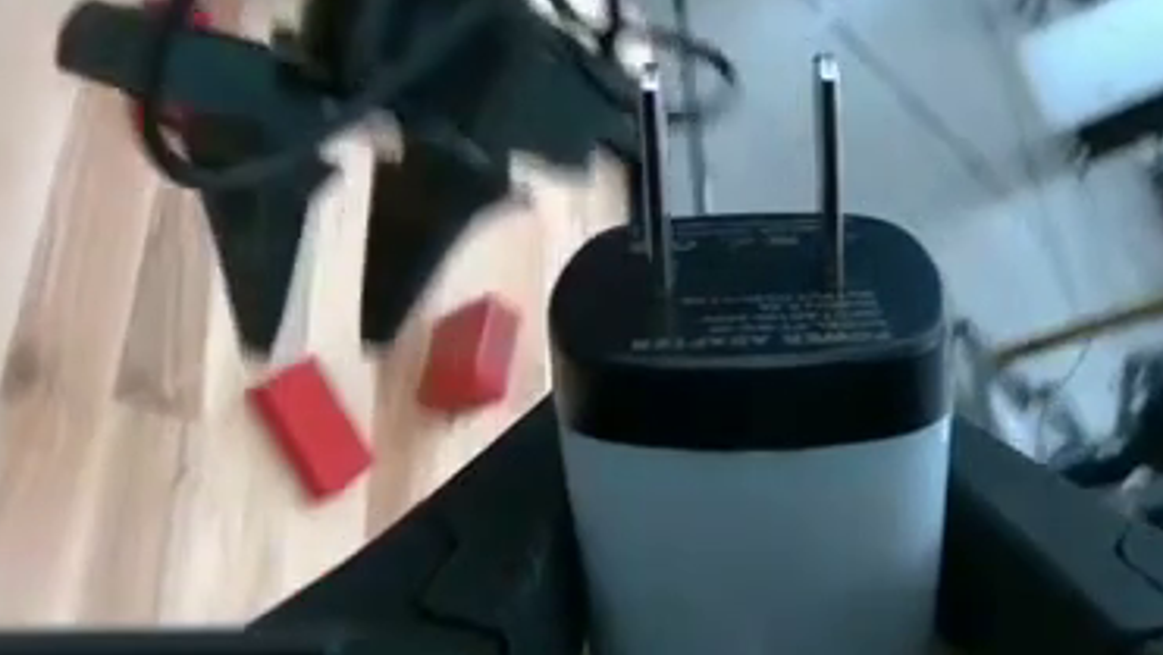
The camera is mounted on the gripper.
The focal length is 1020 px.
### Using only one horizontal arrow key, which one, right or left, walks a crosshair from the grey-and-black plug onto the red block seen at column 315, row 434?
left

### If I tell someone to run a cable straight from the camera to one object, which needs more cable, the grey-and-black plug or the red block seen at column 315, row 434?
the red block

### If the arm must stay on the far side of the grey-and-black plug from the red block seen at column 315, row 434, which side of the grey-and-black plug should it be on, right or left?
right

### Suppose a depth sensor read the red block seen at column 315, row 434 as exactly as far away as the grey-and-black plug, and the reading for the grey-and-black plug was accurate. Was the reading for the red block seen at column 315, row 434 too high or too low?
too low

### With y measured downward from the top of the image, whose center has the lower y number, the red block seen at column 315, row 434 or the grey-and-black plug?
the grey-and-black plug

